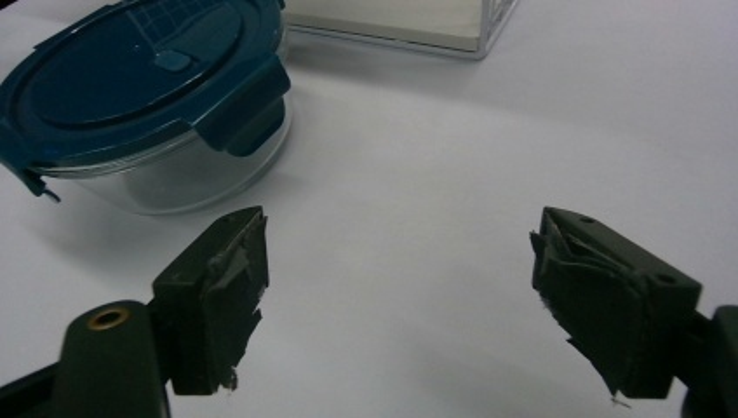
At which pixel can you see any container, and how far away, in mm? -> [148, 105], 161 millimetres
